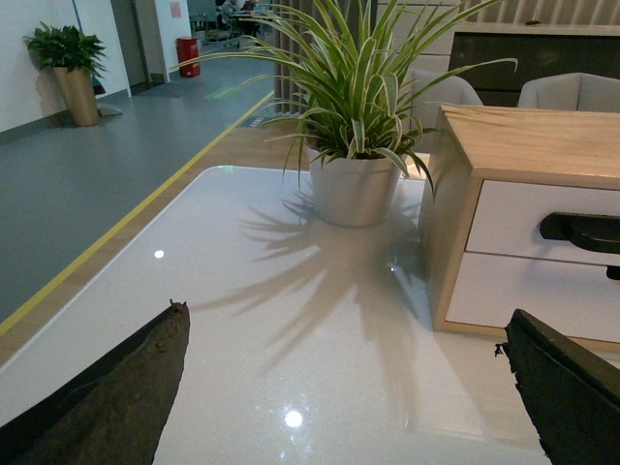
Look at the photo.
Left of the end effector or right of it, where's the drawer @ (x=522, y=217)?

From what I can see, right.

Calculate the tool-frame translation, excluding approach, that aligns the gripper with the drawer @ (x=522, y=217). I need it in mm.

Shift 193 mm right and 95 mm down.

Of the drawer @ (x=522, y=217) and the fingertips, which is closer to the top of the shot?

The drawer @ (x=522, y=217) is closer to the top edge than the fingertips.

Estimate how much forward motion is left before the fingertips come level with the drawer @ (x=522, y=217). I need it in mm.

Still 246 mm.

